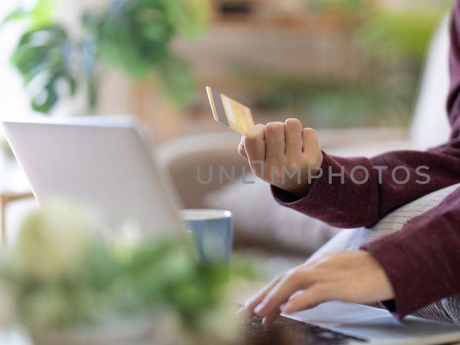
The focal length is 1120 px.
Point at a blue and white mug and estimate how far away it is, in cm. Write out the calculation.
Pixel: (210, 232)
Edges: (195, 208), (228, 262)
Apparent size = sqrt((228 - 195)**2 + (262 - 208)**2) = 63 px
Real size ~ 10.0 cm
Depth = focal length * real size / apparent size = 1120 * 10.0 / 63 = 177.8 cm
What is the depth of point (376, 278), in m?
1.38
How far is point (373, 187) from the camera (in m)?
1.70
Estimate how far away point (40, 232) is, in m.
1.15
